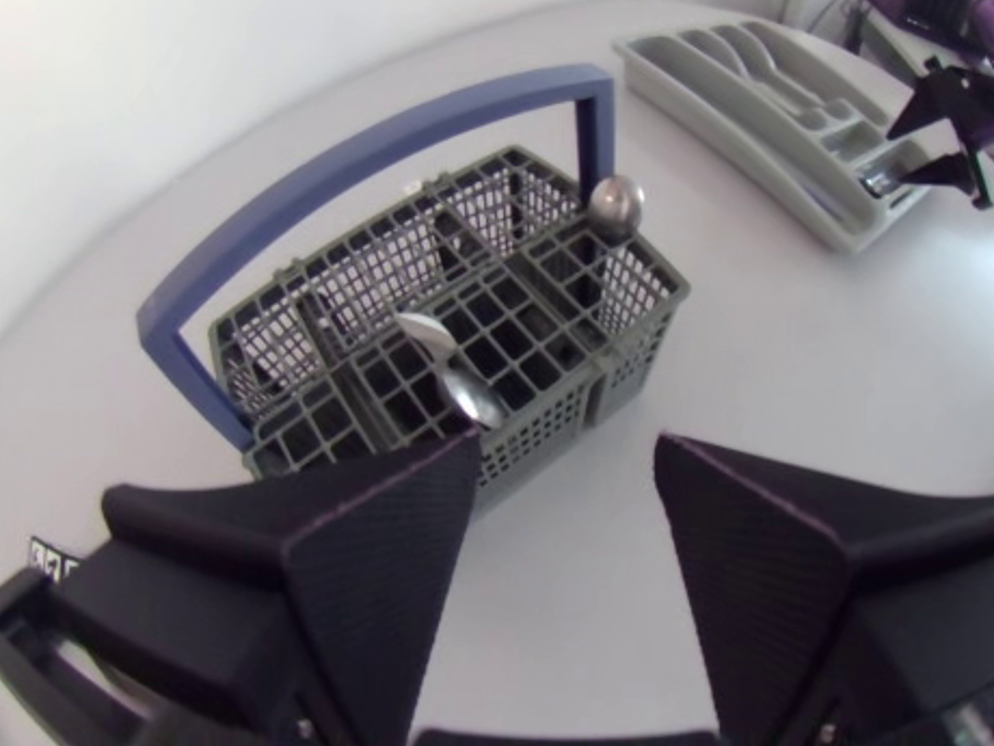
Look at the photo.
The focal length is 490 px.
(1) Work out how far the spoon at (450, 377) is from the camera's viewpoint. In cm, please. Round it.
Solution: It's about 18 cm away.
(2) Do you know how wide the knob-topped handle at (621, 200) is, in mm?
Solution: I'd estimate 28 mm.
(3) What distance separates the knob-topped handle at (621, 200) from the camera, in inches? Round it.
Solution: The camera is 9 in from the knob-topped handle at (621, 200).
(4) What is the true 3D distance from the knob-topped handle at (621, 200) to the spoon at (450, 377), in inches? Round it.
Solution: Roughly 5 in in a straight line.
